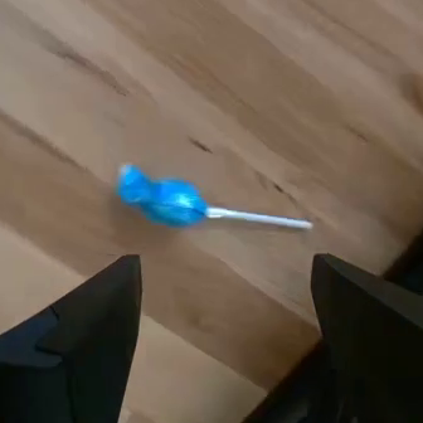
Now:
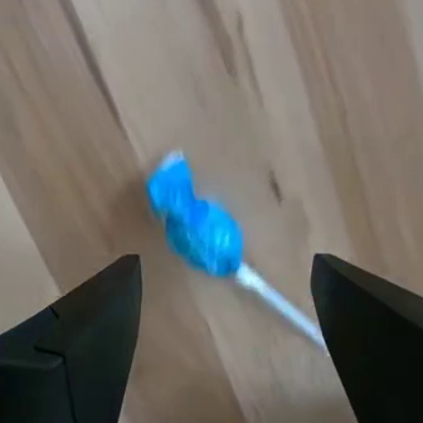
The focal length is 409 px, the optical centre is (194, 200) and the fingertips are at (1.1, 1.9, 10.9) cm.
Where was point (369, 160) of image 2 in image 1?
[250, 94]
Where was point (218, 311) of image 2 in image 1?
[214, 244]
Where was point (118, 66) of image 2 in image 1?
[57, 133]
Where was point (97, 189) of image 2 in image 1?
[89, 214]
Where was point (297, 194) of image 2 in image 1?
[222, 144]
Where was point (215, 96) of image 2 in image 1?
[126, 114]
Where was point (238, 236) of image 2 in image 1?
[194, 190]
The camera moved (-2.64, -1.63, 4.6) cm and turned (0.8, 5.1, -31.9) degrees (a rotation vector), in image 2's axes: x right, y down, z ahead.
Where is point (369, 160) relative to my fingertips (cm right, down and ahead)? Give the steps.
In image 1: (250, 94)
Lens distortion: small
Corrected for the turn = (250, 94) rotated by (-0.8, -5.1, 31.9) degrees = (260, 136)
Disparity in x = 260 - 369 = -109 px
Pixels from centre = 260 - 194 = 66 px
Depth = (focal length × move right - pixels from centre × move ahead) / disparity = (409 × (-2.64) - 66 × 4.6) / (-109) = (-1079.76 - 303.6) / (-109) = -1383.36 / (-109) = 12.7 cm
Right of the camera = (x - centre x) × depth / focal length = (369 - 194) × 12.7 / 409 = 5.4 cm
Down from the camera = (y - centre y) × depth / focal length = (160 - 200) × 12.7 / 409 = -1.2 cm
Offset = (right, down, depth) - fingertips = (5.4, -1.2, 12.7) - (1.1, 1.9, 10.9) = (4.3, -3.1, 1.8) cm
Between the fingers? no
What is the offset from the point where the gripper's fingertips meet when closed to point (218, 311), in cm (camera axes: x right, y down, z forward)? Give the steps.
In image 1: (214, 244)
Lens distortion: small
Corrected for the turn = (214, 244) rotated by (-0.8, -5.1, 31.9) degrees = (151, 244)
Disparity in x = 151 - 218 = -67 px
Pixels from centre = 151 - 194 = -43 px
Depth = (focal length × move right - pixels from centre × move ahead) / disparity = (409 × (-2.64) - (-43) × 4.6) / (-67) = (-1079.76 - (-197.8)) / (-67) = -881.96 / (-67) = 13.2 cm
Right of the camera = (x - centre x) × depth / focal length = (218 - 194) × 13.2 / 409 = 0.8 cm
Down from the camera = (y - centre y) × depth / focal length = (311 - 200) × 13.2 / 409 = 3.6 cm
Offset = (right, down, depth) - fingertips = (0.8, 3.6, 13.2) - (1.1, 1.9, 10.9) = (-0.3, 1.7, 2.3) cm
Between the fingers? no
